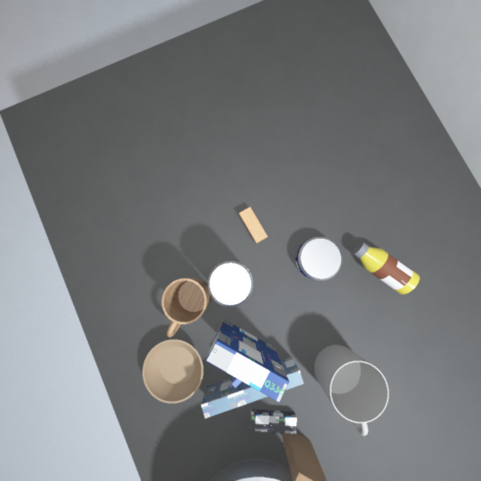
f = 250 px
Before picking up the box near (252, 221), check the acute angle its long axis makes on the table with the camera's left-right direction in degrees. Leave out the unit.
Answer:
60
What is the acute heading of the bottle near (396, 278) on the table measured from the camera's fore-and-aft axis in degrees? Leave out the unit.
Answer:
52
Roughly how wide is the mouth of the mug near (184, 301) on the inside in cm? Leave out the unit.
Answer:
6.8
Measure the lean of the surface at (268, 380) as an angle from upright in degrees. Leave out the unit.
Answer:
90
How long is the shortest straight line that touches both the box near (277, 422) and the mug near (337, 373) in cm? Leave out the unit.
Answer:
7.1
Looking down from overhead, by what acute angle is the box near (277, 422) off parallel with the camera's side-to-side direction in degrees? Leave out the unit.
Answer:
3
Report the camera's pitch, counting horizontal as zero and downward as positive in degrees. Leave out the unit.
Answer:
83
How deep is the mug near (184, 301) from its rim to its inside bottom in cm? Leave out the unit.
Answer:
9.0
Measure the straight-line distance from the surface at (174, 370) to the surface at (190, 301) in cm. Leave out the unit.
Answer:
13.7
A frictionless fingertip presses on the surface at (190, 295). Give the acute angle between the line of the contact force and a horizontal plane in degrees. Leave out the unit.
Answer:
90
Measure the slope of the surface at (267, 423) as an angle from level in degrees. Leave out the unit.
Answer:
0
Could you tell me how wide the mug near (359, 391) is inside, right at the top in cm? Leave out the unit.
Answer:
9.1
